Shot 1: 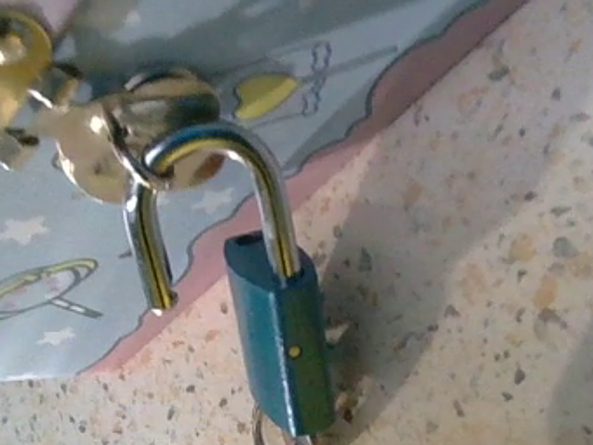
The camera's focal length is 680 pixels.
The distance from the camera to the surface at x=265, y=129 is 10.0 centimetres.
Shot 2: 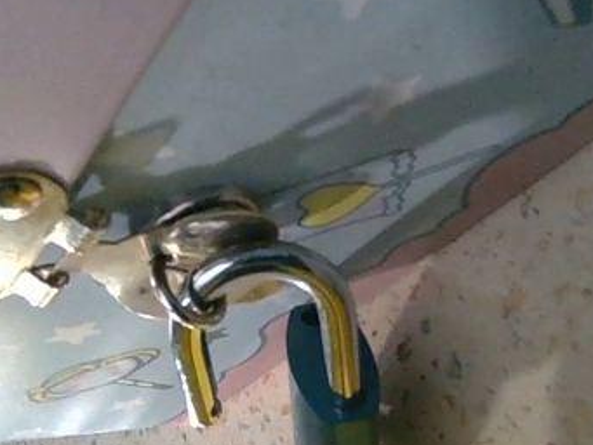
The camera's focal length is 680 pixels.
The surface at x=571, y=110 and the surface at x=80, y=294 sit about 6.3 centimetres from each other.
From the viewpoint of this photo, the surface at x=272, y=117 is 6.2 centimetres away.
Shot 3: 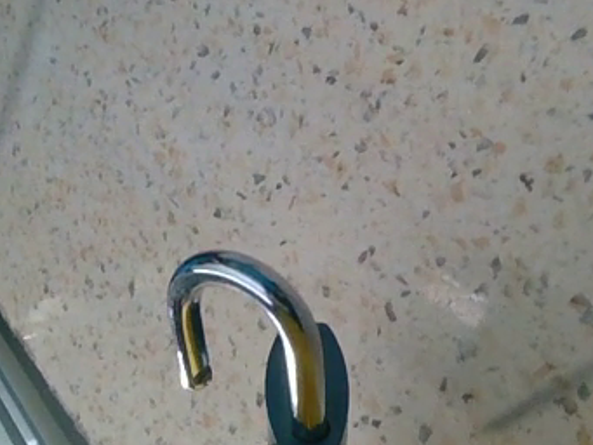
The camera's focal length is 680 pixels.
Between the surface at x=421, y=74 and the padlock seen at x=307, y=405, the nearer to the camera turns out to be the padlock seen at x=307, y=405.
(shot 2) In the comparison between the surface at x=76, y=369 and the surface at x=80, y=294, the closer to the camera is the surface at x=80, y=294.
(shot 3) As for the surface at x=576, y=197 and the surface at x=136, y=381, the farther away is the surface at x=136, y=381.
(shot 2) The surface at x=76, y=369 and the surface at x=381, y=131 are 6.6 centimetres apart.
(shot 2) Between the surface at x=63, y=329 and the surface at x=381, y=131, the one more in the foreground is the surface at x=381, y=131.
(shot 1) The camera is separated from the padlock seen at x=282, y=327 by 9.8 centimetres.
